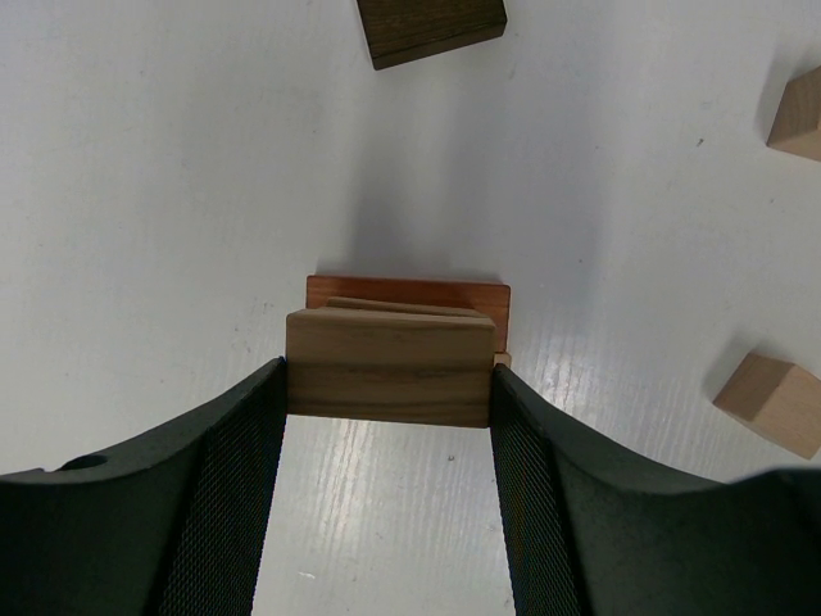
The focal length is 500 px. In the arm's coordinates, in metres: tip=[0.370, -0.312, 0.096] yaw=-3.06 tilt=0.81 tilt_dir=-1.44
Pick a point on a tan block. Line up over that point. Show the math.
Tan block: at (389, 366)
Where the gripper would land: (388, 370)
Gap right in the picture ≈ 0.001 m
Gap up in the picture ≈ 0.003 m
Picture right, in the arm's axes = (cos(yaw), sin(yaw)) = (cos(-3.06), sin(-3.06)) = (-0.997, -0.082)
Picture up, in the arm's axes = (-sin(yaw), cos(yaw)) = (0.082, -0.997)
Move = gap right · picture right + gap up · picture up = 0.001 · (-0.997, -0.082) + 0.003 · (0.082, -0.997) = (-0.001, -0.003) m
New position = tip + move = (0.370, -0.312) + (-0.001, -0.003) = (0.369, -0.315) m
Length of the move = √((-0.001)² + (-0.003)²) = 0.003 m
Lined up already (within 0.02 m)? 0.003 < 0.02, so yes
